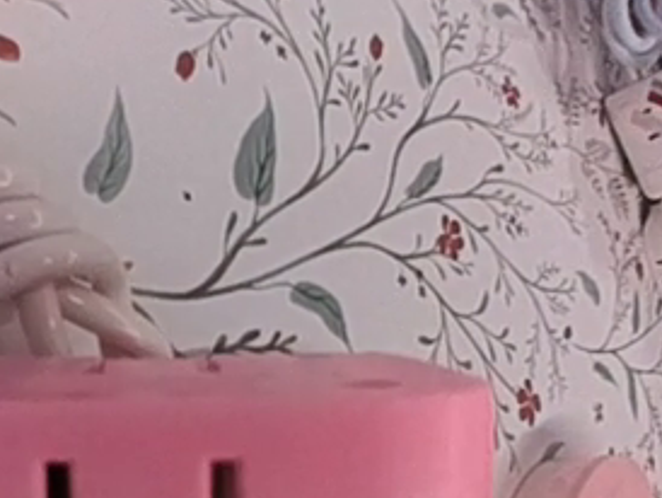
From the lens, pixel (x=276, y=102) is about 220 mm away.
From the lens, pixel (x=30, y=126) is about 160 mm away.
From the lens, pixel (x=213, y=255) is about 193 mm away.
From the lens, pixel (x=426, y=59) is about 283 mm away.
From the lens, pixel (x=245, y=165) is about 206 mm away.
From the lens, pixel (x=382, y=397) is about 63 mm away.
